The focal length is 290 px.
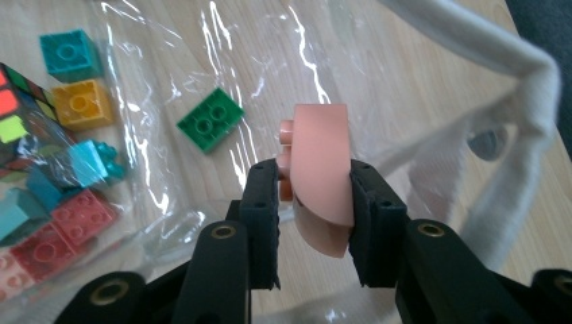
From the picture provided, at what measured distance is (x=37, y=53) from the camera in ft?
0.805

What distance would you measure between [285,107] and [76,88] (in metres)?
0.169

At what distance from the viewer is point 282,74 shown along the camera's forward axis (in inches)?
10.90

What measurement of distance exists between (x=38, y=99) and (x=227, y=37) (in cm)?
15.6

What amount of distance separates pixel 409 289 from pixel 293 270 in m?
0.197

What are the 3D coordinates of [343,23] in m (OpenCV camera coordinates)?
(0.058, -0.140, 0.295)

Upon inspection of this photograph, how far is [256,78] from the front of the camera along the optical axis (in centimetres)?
27.2

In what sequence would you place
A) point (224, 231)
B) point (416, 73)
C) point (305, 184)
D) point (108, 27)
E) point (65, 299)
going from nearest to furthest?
point (224, 231)
point (305, 184)
point (65, 299)
point (108, 27)
point (416, 73)

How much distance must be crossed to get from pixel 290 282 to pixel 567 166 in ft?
1.054

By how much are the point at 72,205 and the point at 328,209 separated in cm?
21.4

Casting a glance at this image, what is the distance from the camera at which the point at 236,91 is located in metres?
0.268

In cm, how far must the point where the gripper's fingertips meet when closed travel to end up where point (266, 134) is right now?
16.0

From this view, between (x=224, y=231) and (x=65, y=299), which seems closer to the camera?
(x=224, y=231)

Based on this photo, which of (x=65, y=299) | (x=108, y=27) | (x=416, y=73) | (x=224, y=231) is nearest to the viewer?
(x=224, y=231)

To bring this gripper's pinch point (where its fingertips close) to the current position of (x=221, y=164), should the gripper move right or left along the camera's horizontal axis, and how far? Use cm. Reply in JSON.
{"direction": "left", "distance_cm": 6.5}

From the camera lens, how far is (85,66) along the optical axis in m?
0.228

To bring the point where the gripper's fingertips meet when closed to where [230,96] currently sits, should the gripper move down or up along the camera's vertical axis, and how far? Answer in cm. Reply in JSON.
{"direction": "up", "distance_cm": 6.1}

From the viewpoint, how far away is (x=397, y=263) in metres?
0.075

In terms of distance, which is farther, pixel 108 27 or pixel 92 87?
pixel 108 27

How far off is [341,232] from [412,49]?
28.1cm

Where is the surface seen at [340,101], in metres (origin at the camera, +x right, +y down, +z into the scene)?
(0.053, -0.058, 0.283)

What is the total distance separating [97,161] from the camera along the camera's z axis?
21.2 centimetres

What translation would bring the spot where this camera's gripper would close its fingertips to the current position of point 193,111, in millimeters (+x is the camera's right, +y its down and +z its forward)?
(-84, -48, 126)

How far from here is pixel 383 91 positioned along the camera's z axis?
29.2 centimetres

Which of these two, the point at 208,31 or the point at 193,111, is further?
the point at 208,31

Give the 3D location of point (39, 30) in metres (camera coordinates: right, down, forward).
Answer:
(-0.209, -0.112, 0.249)

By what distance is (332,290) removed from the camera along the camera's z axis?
0.843 feet
